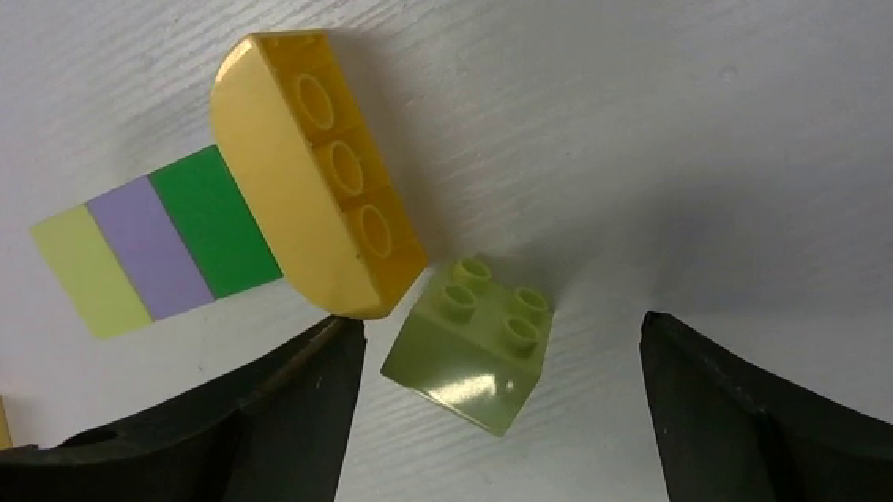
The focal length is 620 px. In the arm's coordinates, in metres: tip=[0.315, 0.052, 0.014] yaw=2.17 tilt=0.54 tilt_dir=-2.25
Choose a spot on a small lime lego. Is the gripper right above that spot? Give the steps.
Small lime lego: at (470, 363)
Spot straight below the gripper: (499, 326)
Offset right in the picture ~ -0.004 m
Offset up in the picture ~ 0.000 m
Picture right, in the arm's axes = (cos(yaw), sin(yaw)) = (cos(2.17), sin(2.17)) = (-0.564, 0.826)
Picture up, in the arm's axes = (-sin(yaw), cos(yaw)) = (-0.826, -0.564)
Move = offset right * picture right + offset up * picture up = -0.004 * (-0.564, 0.826) + 0.000 * (-0.826, -0.564) = (0.002, -0.003) m
New position = tip + move = (0.315, 0.052) + (0.002, -0.003) = (0.317, 0.049) m
Length of the move = sqrt(0.002**2 + (-0.003)**2) = 0.004 m
Lined up (within 0.02 m)? 0.004 < 0.02, so yes
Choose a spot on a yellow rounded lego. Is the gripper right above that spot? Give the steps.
Yellow rounded lego: at (316, 172)
Spot straight below the gripper: (499, 326)
Offset right in the picture ~ -0.034 m
Offset up in the picture ~ 0.041 m
Picture right, in the arm's axes = (cos(yaw), sin(yaw)) = (cos(2.17), sin(2.17)) = (-0.564, 0.826)
Picture up, in the arm's axes = (-sin(yaw), cos(yaw)) = (-0.826, -0.564)
Move = offset right * picture right + offset up * picture up = -0.034 * (-0.564, 0.826) + 0.041 * (-0.826, -0.564) = (-0.015, -0.051) m
New position = tip + move = (0.315, 0.052) + (-0.015, -0.051) = (0.300, 0.001) m
Length of the move = sqrt((-0.015)**2 + (-0.051)**2) = 0.053 m
Lined up (within 0.02 m)? 0.053 >= 0.02, so no
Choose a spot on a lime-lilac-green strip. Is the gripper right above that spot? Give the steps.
Lime-lilac-green strip: at (150, 242)
Spot straight below the gripper: (499, 326)
Offset right in the picture ~ -0.075 m
Offset up in the picture ~ 0.025 m
Picture right, in the arm's axes = (cos(yaw), sin(yaw)) = (cos(2.17), sin(2.17)) = (-0.564, 0.826)
Picture up, in the arm's axes = (-sin(yaw), cos(yaw)) = (-0.826, -0.564)
Move = offset right * picture right + offset up * picture up = -0.075 * (-0.564, 0.826) + 0.025 * (-0.826, -0.564) = (0.022, -0.076) m
New position = tip + move = (0.315, 0.052) + (0.022, -0.076) = (0.337, -0.024) m
Length of the move = sqrt(0.022**2 + (-0.076)**2) = 0.079 m
Lined up (within 0.02 m)? 0.079 >= 0.02, so no
